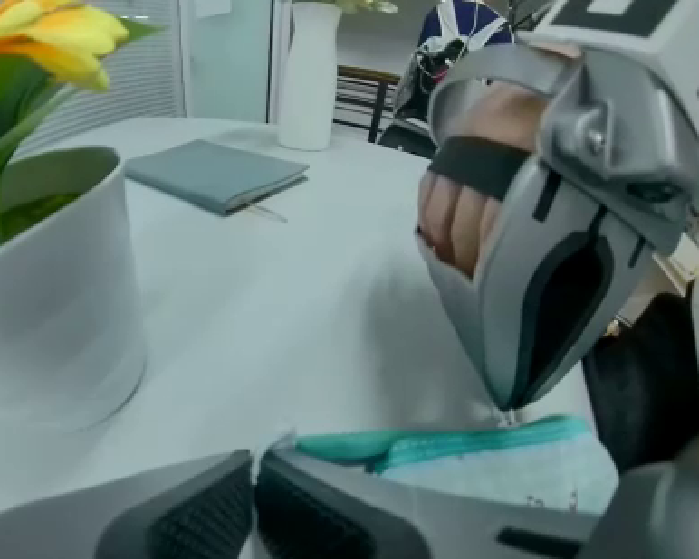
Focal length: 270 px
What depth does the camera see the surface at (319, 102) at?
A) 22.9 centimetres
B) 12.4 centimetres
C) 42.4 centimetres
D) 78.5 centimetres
C
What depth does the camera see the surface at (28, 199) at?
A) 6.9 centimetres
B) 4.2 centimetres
A
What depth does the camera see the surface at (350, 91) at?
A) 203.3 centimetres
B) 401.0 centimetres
A
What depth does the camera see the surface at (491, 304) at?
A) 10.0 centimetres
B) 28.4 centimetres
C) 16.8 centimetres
A
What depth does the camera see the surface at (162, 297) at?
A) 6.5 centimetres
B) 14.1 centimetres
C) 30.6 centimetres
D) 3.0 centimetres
B
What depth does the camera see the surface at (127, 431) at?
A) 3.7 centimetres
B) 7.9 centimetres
B
